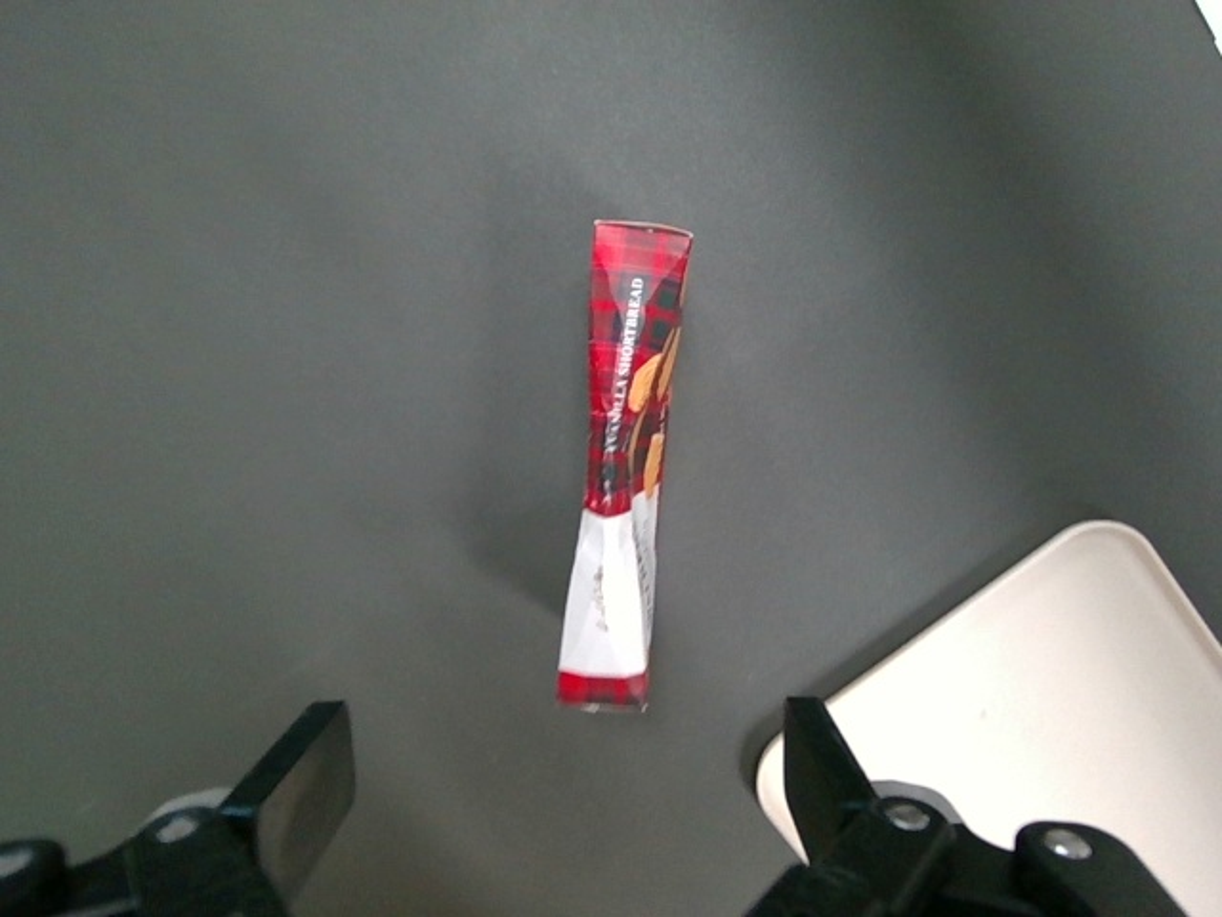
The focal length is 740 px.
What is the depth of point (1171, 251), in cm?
40.1
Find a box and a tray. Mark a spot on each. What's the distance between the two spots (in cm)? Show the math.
Box: at (627, 461), depth ≈ 31.1 cm
Tray: at (1070, 690), depth ≈ 43.3 cm
Offset in the image plane ≈ 29.4 cm
Depth offset = 43.3 - 31.1 = 12.2 cm
Total distance = sqrt(offset in the image plane^2 + depth offset^2) = sqrt(29.4^2 + 12.2^2) = 31.8 cm
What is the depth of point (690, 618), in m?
0.431
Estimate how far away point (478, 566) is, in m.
0.427
